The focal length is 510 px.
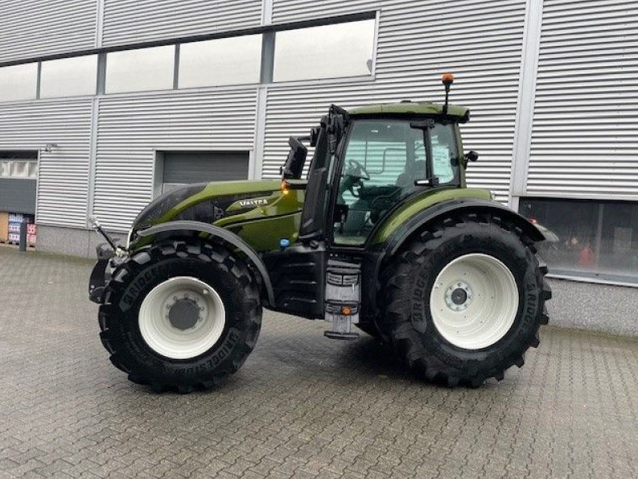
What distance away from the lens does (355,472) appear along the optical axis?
2.87 meters

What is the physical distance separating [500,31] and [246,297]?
21.4 feet

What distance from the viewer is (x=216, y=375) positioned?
3923mm

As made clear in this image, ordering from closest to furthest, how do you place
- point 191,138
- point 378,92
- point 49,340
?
point 49,340, point 378,92, point 191,138

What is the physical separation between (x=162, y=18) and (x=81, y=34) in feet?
9.41

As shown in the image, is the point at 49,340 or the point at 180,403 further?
the point at 49,340

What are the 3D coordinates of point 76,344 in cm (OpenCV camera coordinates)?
(-258, 111, 535)

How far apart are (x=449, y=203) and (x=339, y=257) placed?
1046 millimetres

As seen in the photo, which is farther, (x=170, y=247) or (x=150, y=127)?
(x=150, y=127)

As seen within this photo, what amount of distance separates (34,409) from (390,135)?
3.53 m

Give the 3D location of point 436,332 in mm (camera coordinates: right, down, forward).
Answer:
(976, 769, 4202)

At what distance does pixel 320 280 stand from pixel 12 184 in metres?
14.0

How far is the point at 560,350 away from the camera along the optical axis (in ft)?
20.2

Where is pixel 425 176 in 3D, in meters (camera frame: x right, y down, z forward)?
(0.95, -0.56, 4.52)

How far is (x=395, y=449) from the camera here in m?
3.17

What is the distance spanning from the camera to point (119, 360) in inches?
152

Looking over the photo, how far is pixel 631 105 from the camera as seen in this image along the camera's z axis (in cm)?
722

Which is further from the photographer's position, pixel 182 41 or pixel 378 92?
pixel 182 41

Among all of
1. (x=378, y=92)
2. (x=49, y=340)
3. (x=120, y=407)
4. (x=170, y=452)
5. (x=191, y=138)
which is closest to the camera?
(x=170, y=452)

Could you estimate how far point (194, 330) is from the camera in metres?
4.07

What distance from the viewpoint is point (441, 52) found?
8588 mm

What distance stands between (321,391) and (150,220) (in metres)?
2.09

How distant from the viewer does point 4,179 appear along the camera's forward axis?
14.9 meters
